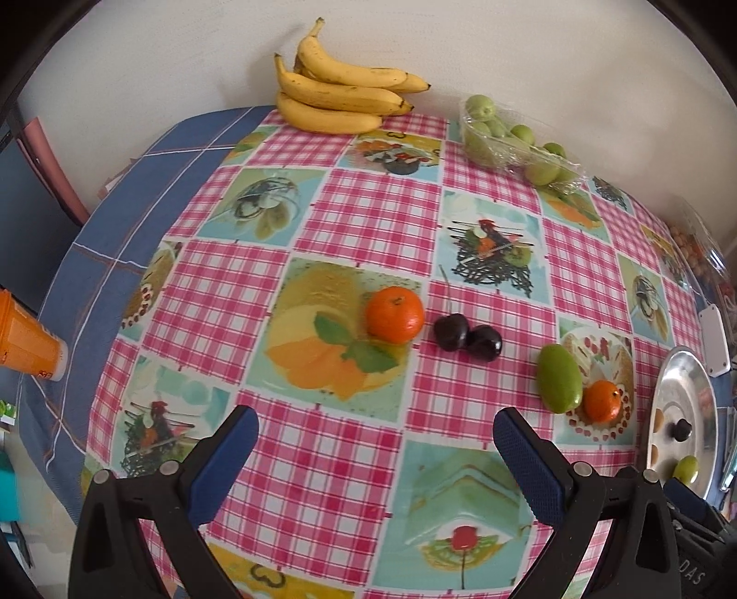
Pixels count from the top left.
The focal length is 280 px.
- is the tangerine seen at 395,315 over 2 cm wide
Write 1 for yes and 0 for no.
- 1
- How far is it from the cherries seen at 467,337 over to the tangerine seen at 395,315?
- ~5.5 cm
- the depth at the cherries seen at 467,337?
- ~19.3 cm
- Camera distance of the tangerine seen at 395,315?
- ~18.3 cm
